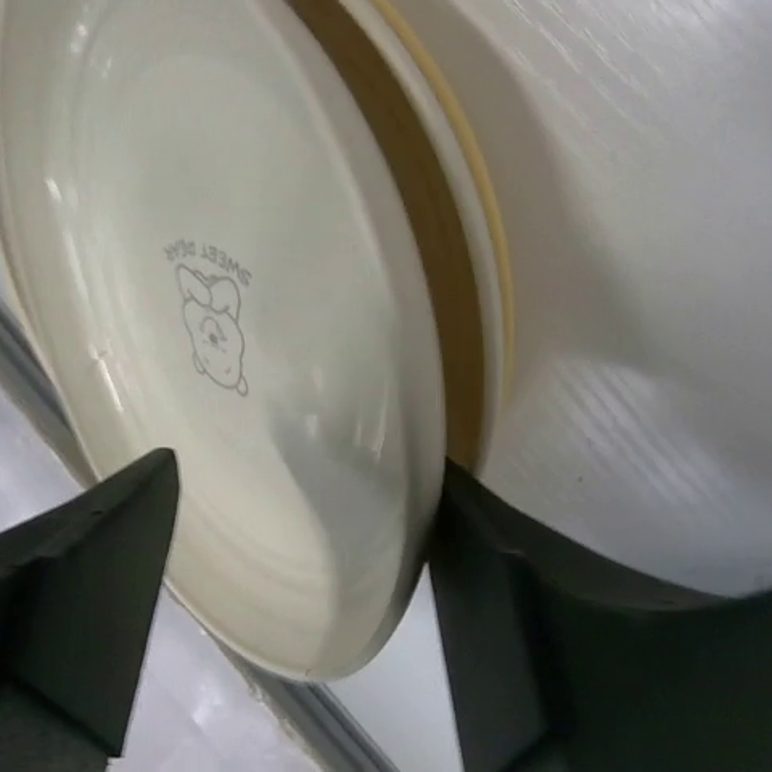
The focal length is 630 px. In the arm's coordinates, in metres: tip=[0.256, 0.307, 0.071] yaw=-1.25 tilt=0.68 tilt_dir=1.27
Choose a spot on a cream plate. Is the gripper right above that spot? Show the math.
Cream plate: at (227, 290)
Going straight down, the gripper lands at: (343, 423)
Error right in the image ≈ -0.046 m
Error up in the image ≈ 0.025 m
Image right, in the arm's axes = (cos(yaw), sin(yaw)) = (cos(-1.25), sin(-1.25)) = (0.315, -0.949)
Image up, in the arm's axes = (-sin(yaw), cos(yaw)) = (0.949, 0.315)
Move = error right * image right + error up * image up = -0.046 * (0.315, -0.949) + 0.025 * (0.949, 0.315) = (0.009, 0.052) m
Target = tip + move = (0.256, 0.307) + (0.009, 0.052) = (0.265, 0.359) m
Length of the move = sqrt(0.009^2 + 0.052^2) = 0.053 m
Lined up (within 0.02 m)? 0.053 >= 0.02, so no
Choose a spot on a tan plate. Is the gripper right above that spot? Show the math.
Tan plate: at (291, 209)
Going straight down, the gripper lands at: (343, 423)
Error right in the image ≈ -0.017 m
Error up in the image ≈ 0.052 m
Image right, in the arm's axes = (cos(yaw), sin(yaw)) = (cos(-1.25), sin(-1.25)) = (0.315, -0.949)
Image up, in the arm's axes = (-sin(yaw), cos(yaw)) = (0.949, 0.315)
Move = error right * image right + error up * image up = -0.017 * (0.315, -0.949) + 0.052 * (0.949, 0.315) = (0.044, 0.033) m
Target = tip + move = (0.256, 0.307) + (0.044, 0.033) = (0.300, 0.340) m
Length of the move = sqrt(0.044^2 + 0.033^2) = 0.055 m
Lined up (within 0.02 m)? 0.055 >= 0.02, so no
